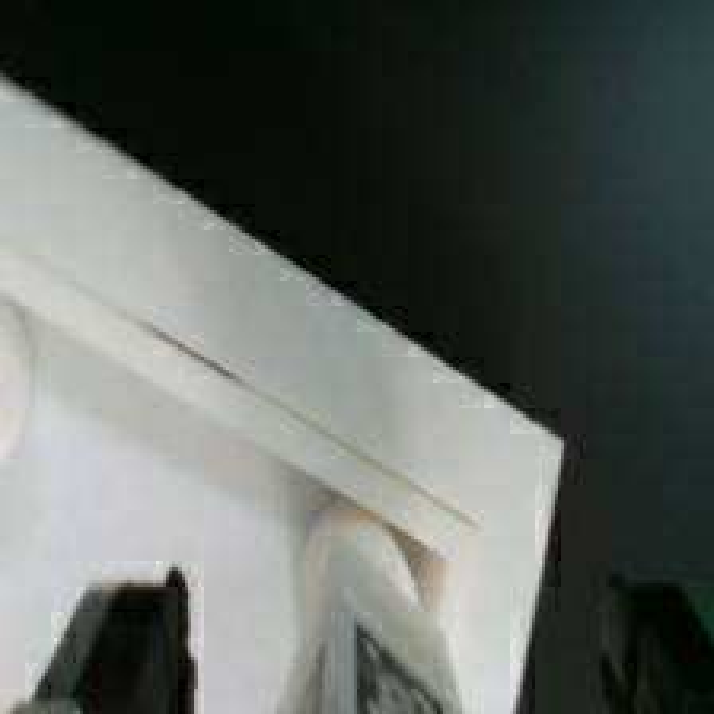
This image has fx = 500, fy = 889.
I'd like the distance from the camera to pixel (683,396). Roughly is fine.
About 0.18 m.
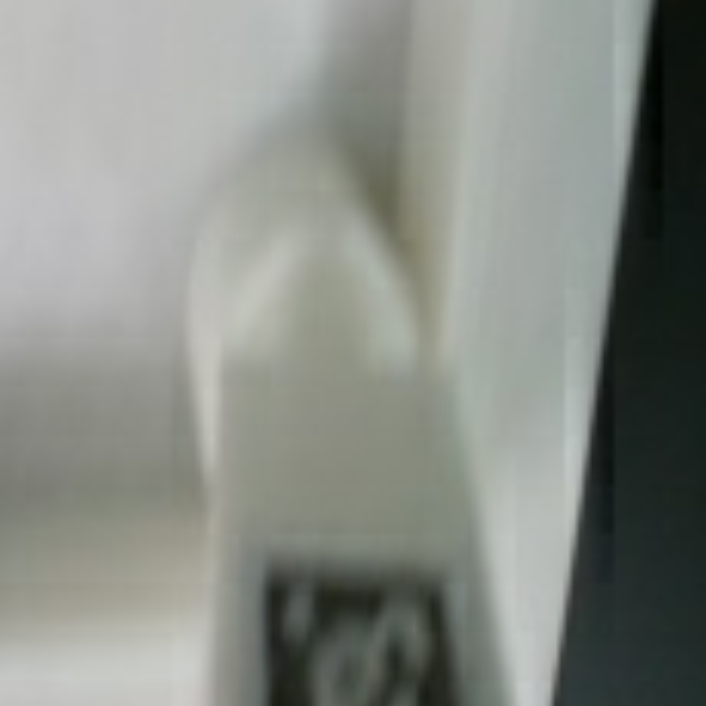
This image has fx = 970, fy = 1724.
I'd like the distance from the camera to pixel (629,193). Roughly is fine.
About 0.18 m.
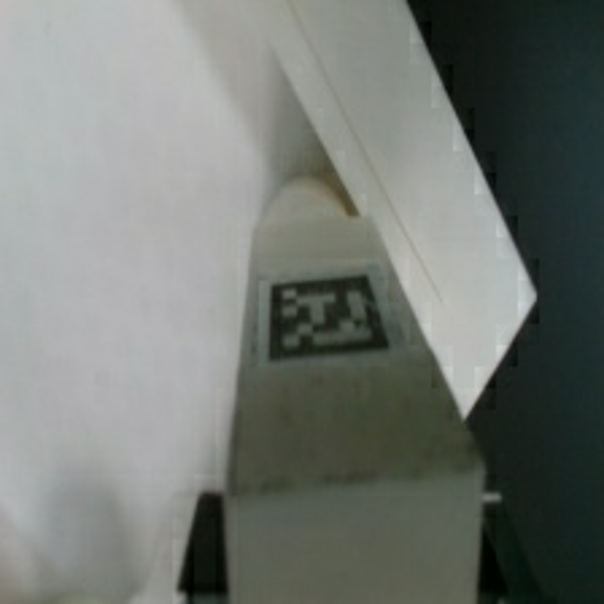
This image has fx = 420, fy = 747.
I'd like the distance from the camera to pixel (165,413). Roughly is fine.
About 0.14 m.
